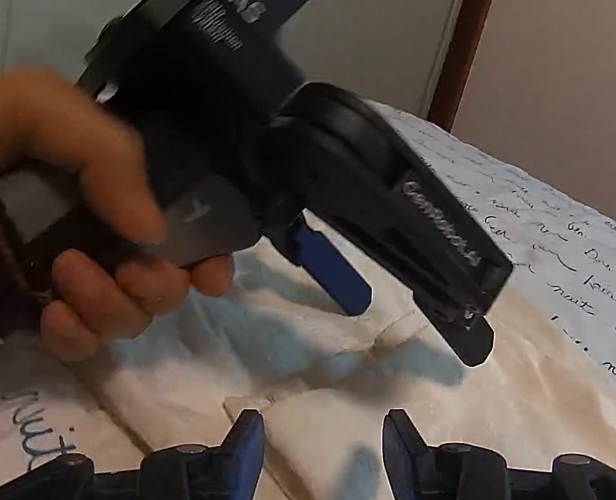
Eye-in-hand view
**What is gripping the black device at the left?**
A human hand

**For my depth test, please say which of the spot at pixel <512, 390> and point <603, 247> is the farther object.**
Point <603, 247>

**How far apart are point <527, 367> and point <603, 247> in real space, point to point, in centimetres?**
Approx. 37.0 centimeters

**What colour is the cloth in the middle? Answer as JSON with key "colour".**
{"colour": "beige"}

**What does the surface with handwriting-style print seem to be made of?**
It seems to be made of fabric.

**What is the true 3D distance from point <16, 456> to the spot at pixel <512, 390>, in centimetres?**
Approx. 20.5 centimeters

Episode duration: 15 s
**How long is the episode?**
The episode is 15 seconds long.

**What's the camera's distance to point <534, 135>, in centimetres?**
Approx. 151.0 centimeters

